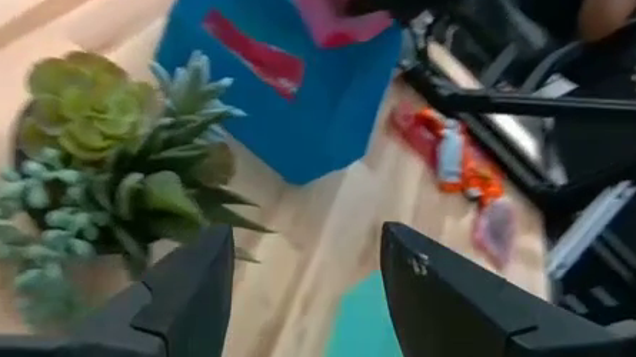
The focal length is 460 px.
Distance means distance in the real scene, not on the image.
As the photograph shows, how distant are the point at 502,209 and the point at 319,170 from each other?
1.143 ft

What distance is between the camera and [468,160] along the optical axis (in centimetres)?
59.4

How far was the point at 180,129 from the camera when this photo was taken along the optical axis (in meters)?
0.226

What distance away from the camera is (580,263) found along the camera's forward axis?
0.732 m

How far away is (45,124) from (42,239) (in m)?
0.054

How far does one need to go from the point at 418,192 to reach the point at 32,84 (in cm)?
40.1

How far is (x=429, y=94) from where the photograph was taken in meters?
0.632

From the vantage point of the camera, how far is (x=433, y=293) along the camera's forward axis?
0.081 meters

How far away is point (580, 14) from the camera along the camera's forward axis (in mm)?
1780

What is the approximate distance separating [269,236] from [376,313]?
9.7cm

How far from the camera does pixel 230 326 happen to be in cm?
30.1

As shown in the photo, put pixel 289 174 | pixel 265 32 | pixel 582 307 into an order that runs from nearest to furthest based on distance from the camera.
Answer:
pixel 289 174
pixel 265 32
pixel 582 307

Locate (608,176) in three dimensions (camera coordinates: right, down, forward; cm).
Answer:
(37.7, -0.3, 64.5)

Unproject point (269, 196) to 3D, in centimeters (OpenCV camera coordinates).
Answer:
(-4.0, 1.4, 37.7)

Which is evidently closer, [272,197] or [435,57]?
[272,197]

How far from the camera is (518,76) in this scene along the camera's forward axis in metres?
2.093

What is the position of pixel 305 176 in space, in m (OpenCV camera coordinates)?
(-0.012, -0.002, 0.387)

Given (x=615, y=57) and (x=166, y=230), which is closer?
(x=166, y=230)

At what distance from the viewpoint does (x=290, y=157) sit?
376 mm

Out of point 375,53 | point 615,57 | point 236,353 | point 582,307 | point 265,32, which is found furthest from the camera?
point 615,57

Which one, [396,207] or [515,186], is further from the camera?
[515,186]

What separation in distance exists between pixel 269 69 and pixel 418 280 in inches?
14.64

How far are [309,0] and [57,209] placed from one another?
26.6 centimetres
